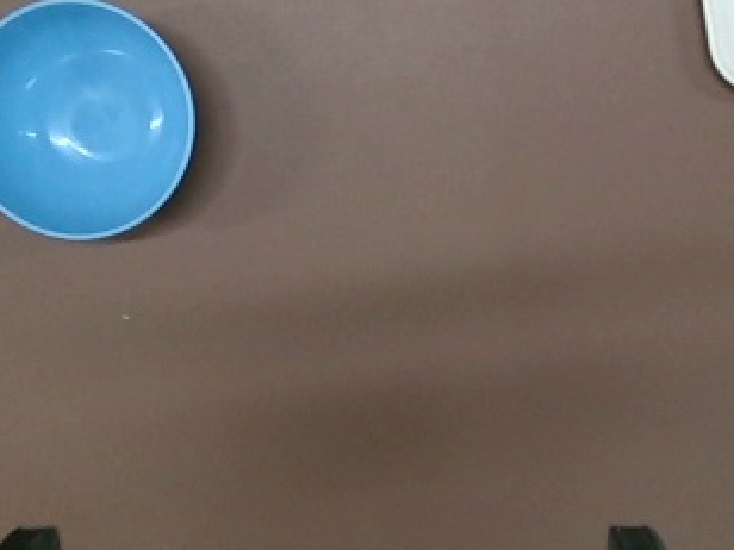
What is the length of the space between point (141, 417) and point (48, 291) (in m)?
0.098

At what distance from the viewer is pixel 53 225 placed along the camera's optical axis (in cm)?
53.6

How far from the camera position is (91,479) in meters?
0.603

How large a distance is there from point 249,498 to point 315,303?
0.133m

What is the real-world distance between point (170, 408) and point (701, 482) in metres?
0.334

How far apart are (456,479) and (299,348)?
128 millimetres

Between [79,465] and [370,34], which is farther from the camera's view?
[79,465]

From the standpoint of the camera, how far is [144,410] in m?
0.592

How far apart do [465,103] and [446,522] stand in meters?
0.261

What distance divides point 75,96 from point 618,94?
1.063ft

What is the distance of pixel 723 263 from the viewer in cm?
55.3

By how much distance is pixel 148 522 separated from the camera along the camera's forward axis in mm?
605

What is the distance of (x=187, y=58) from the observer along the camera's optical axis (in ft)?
1.813

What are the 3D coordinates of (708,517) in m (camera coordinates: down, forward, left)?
(0.150, 0.580, -0.213)

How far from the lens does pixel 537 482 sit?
0.583 meters

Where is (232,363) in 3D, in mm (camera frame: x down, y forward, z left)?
(54, 583, 83)

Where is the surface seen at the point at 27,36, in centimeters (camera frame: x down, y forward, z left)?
(-13.5, 51.7, 19.2)

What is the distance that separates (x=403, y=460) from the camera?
0.586 m

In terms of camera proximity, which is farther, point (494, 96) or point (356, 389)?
point (356, 389)

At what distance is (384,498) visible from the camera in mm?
591

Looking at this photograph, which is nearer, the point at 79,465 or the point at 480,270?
the point at 480,270
